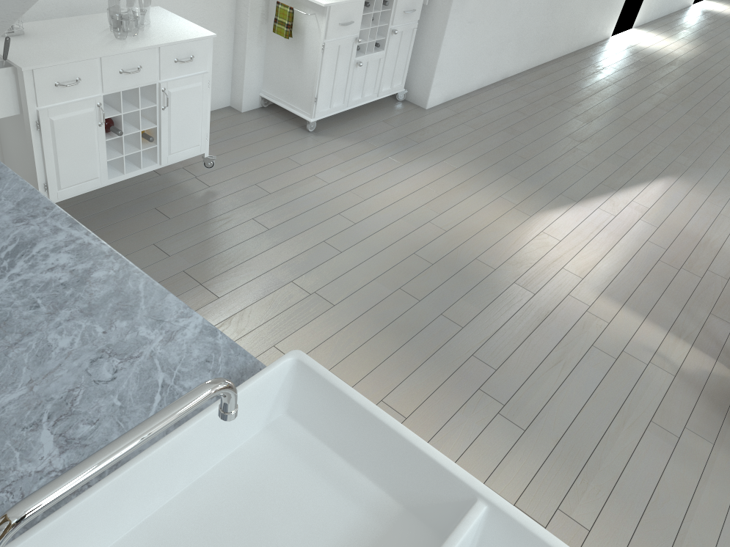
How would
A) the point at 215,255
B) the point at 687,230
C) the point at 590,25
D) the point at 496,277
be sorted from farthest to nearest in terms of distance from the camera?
the point at 590,25
the point at 687,230
the point at 496,277
the point at 215,255

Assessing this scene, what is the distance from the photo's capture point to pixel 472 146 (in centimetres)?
490

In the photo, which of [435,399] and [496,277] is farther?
[496,277]

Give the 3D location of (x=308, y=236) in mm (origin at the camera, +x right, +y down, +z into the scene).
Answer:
(-312, -205, 3585)

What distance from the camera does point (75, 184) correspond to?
305 centimetres

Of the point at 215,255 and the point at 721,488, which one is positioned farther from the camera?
the point at 215,255

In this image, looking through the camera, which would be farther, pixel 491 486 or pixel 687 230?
pixel 687 230

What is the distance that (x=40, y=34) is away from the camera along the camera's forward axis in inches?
113

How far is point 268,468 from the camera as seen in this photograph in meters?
1.36

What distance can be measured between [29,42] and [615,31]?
11768 mm

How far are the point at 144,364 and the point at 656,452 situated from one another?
7.40 feet

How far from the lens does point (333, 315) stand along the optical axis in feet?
10.2

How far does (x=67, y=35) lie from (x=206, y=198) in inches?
43.9

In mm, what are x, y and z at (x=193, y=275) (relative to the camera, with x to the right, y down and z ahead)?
(-832, 8, 3156)

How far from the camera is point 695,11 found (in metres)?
10.7

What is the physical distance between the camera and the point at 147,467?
118cm

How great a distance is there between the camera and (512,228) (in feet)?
13.2

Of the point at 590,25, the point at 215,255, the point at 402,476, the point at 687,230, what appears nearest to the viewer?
the point at 402,476

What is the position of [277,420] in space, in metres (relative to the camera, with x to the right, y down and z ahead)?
(-0.19, 0.33, 1.46)

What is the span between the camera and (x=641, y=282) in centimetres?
380

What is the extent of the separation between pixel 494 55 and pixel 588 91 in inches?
48.1

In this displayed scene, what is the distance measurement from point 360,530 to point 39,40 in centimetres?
258

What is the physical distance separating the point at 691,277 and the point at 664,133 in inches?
95.1
